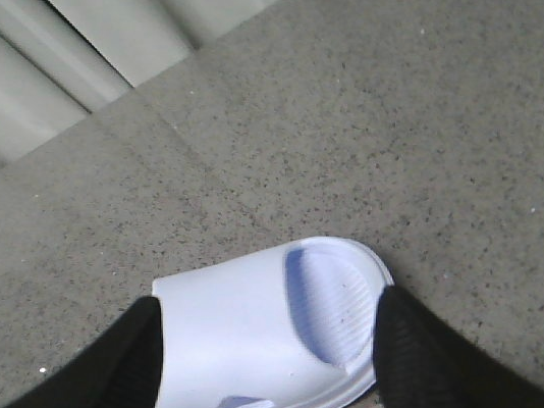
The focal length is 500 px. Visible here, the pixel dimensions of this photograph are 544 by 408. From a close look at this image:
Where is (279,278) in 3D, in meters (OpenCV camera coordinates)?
(0.004, 0.040, 0.266)

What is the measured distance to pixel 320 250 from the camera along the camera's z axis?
0.286 meters

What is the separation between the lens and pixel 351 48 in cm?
42.8

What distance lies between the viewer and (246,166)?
1.340 feet

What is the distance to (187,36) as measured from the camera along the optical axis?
2.014 feet

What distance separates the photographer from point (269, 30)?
1.753 feet

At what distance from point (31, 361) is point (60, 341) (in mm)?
31

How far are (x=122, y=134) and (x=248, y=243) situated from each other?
0.957 ft

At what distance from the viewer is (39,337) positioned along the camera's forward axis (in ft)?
1.378

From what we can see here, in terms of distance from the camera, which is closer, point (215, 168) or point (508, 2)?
point (508, 2)

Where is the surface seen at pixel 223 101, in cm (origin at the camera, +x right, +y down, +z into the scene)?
(-4.8, -10.2, 49.4)

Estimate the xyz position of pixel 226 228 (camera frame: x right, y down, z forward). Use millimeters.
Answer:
(-34, 19, 374)

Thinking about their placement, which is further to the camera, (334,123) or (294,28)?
(294,28)

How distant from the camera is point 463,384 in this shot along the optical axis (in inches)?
2.95

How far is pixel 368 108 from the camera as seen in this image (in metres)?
0.369

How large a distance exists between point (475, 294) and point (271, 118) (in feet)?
0.789

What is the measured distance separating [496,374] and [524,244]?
0.191 meters

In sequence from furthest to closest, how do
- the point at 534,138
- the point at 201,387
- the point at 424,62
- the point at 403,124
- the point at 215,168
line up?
the point at 215,168 → the point at 424,62 → the point at 403,124 → the point at 534,138 → the point at 201,387

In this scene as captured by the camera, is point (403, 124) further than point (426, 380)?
Yes

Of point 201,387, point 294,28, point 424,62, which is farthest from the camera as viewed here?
point 294,28

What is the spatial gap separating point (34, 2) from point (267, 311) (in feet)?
1.614

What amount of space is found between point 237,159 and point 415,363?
0.341 meters

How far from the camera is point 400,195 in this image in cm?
30.4
